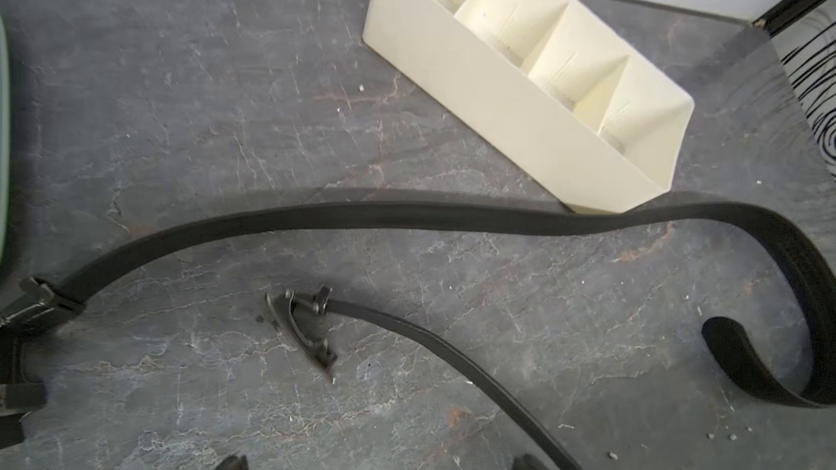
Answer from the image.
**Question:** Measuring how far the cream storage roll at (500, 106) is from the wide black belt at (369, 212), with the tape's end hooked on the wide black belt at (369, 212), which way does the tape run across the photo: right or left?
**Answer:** right

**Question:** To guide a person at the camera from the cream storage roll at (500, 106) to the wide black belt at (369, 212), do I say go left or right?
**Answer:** left

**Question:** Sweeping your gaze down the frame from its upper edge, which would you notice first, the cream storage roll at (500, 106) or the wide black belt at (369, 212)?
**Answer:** the cream storage roll

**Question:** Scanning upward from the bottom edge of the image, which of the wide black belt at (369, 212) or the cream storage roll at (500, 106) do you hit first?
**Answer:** the wide black belt

